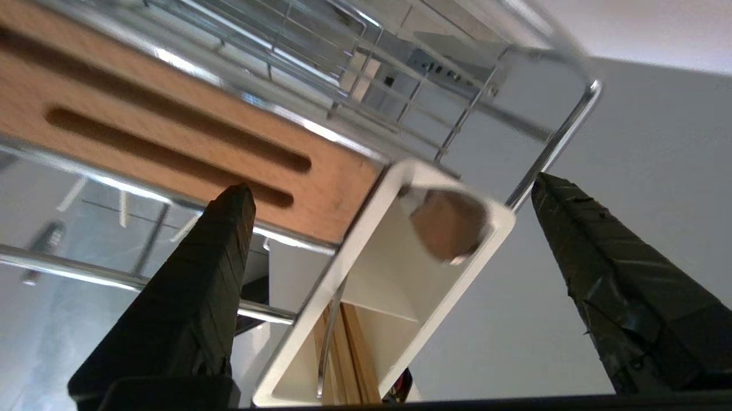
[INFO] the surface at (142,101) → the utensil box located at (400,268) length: 15.8 cm
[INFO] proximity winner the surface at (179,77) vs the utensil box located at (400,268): the surface at (179,77)
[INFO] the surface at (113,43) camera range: 12.2 cm
